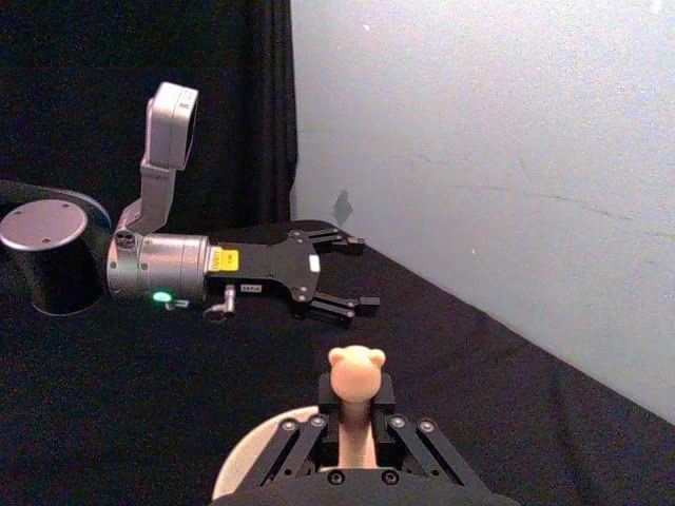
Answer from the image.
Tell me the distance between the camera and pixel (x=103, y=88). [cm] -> around 79.3 cm
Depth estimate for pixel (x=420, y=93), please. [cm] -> around 60.9 cm
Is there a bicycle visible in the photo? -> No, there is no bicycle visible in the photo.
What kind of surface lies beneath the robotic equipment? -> A black cloth-like surface
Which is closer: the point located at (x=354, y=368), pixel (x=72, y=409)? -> the point located at (x=354, y=368)
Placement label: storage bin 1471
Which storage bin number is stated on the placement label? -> Storage bin 1471
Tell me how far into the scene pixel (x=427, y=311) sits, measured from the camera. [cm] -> around 57.0 cm
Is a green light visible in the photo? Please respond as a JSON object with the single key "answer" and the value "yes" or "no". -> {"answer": "yes"}
